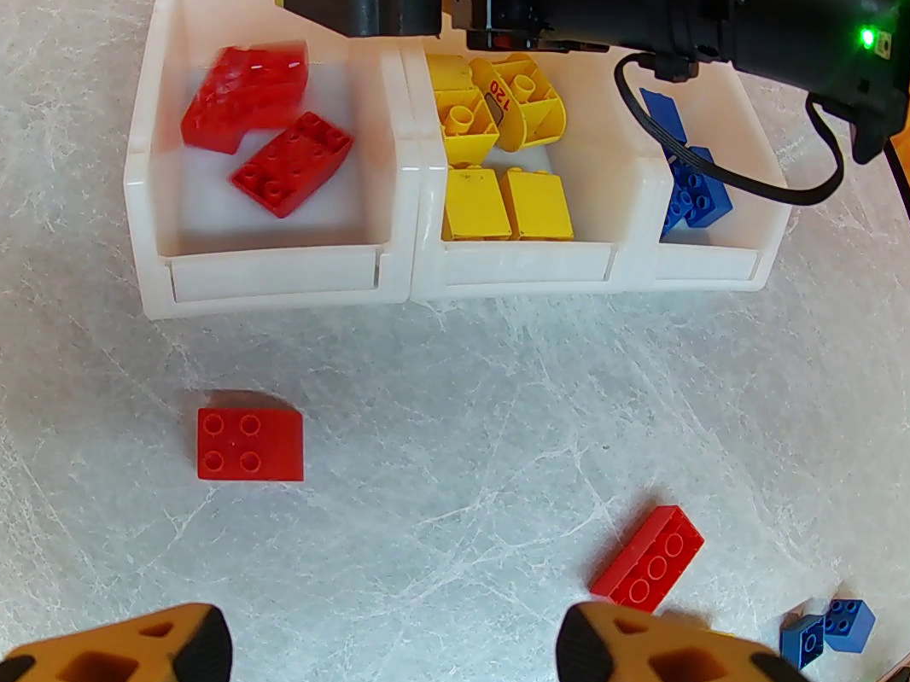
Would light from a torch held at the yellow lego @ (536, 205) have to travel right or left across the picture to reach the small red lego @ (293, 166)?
left
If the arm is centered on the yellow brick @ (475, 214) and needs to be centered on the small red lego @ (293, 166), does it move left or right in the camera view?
left
